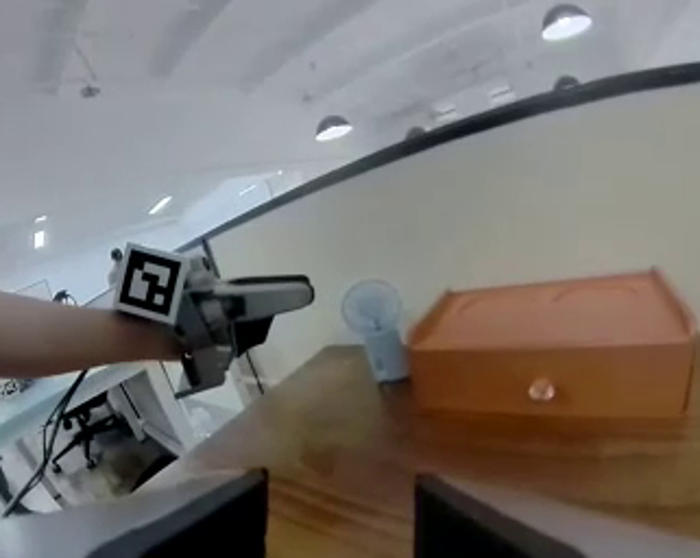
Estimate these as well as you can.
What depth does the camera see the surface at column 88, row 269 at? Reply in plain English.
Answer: The surface at column 88, row 269 sits 139.5 inches from the camera.
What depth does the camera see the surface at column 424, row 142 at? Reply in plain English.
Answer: The surface at column 424, row 142 sits 15.2 inches from the camera.
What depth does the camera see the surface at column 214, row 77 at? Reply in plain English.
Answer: The surface at column 214, row 77 sits 146.1 inches from the camera.
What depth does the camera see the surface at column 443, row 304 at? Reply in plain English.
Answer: The surface at column 443, row 304 sits 14.8 inches from the camera.
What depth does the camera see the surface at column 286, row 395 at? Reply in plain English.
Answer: The surface at column 286, row 395 sits 17.0 inches from the camera.
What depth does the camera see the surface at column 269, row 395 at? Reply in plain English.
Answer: The surface at column 269, row 395 sits 17.7 inches from the camera.
